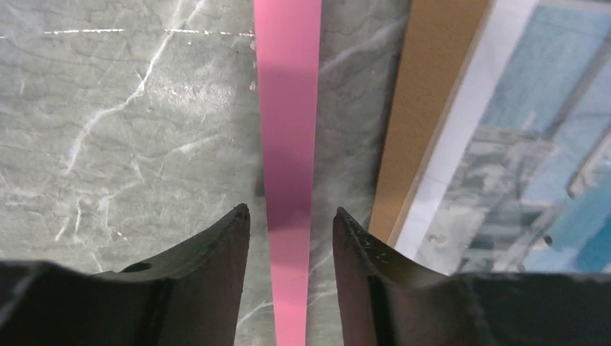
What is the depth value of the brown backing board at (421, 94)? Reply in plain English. Along the camera's viewing axis, the brown backing board at (421, 94) is 125 mm out.
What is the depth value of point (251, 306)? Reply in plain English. Along the camera's viewing axis, point (251, 306) is 220 mm out.
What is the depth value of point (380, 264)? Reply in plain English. Along the camera's viewing axis, point (380, 264) is 81 mm out.
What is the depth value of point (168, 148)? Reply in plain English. Along the camera's viewing axis, point (168, 148) is 142 mm out.
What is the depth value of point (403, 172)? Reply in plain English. Along the camera's viewing axis, point (403, 172) is 146 mm out.
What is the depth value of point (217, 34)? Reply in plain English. Along the camera's viewing axis, point (217, 34) is 114 mm out.
